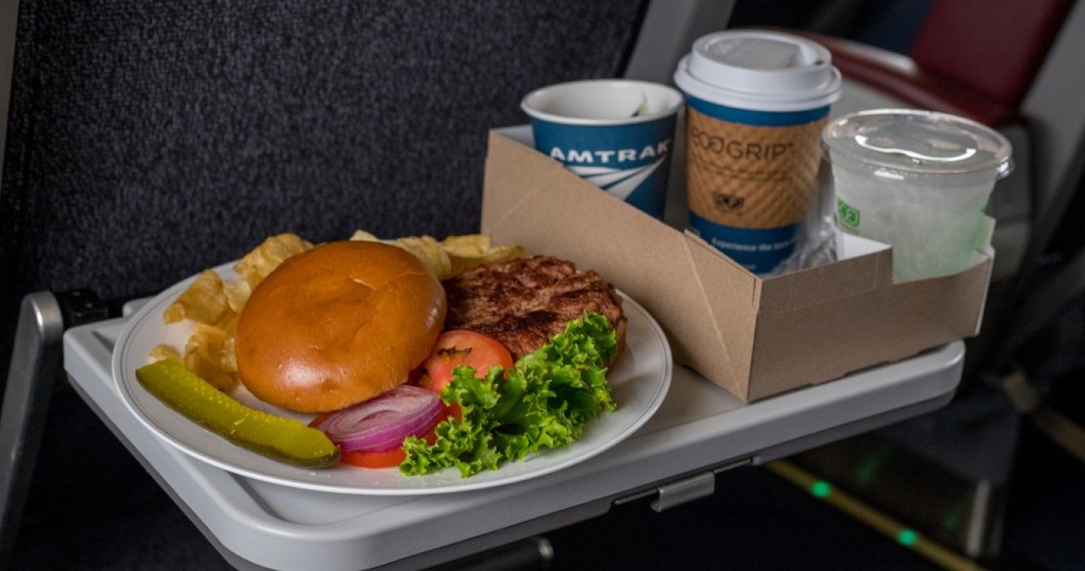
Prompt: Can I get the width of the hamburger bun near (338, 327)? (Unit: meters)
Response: 0.100 m

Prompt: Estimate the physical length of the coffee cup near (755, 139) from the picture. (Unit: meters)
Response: close to 0.126 m

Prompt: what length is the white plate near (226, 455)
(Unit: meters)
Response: Looks like 0.235 m.

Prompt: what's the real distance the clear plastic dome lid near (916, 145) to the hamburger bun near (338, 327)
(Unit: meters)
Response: That's roughly 0.315 m.

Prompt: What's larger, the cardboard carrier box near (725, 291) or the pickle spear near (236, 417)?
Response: It's the cardboard carrier box.

